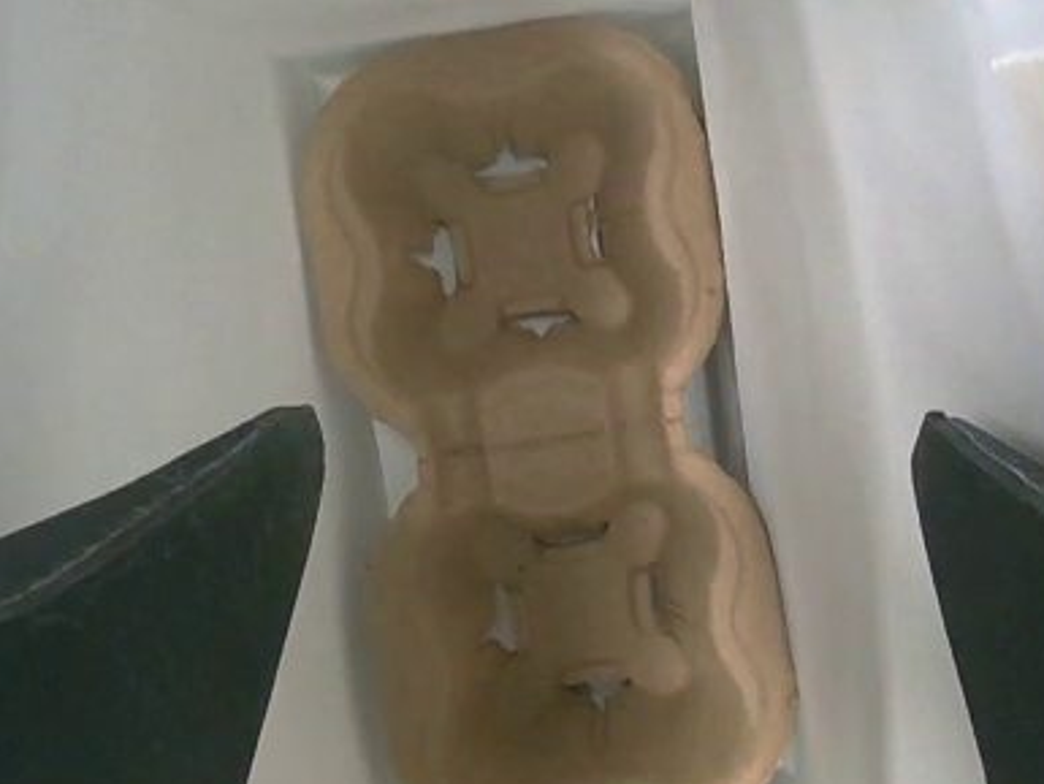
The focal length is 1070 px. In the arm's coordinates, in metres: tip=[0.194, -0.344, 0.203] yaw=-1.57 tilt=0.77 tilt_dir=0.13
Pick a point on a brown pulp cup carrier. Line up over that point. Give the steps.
Brown pulp cup carrier: at (519, 782)
Spot straight below the gripper: (691, 314)
Gap right in the picture: about -0.044 m
Gap up in the picture: about -0.126 m
Picture right, in the arm's axes = (cos(yaw), sin(yaw)) = (cos(-1.57), sin(-1.57)) = (0.001, -1.000)
Picture up, in the arm's axes = (-sin(yaw), cos(yaw)) = (1.000, 0.001)
Move = gap right * picture right + gap up * picture up = -0.044 * (0.001, -1.000) + (-0.126) * (1.000, 0.001) = (-0.126, 0.044) m
Goal = tip + move = (0.194, -0.344) + (-0.126, 0.044) = (0.068, -0.300) m
Distance to move = sqrt((-0.126)^2 + 0.044^2) = 0.133 m
Lined up already (within 0.02 m)? 0.133 >= 0.02, so no
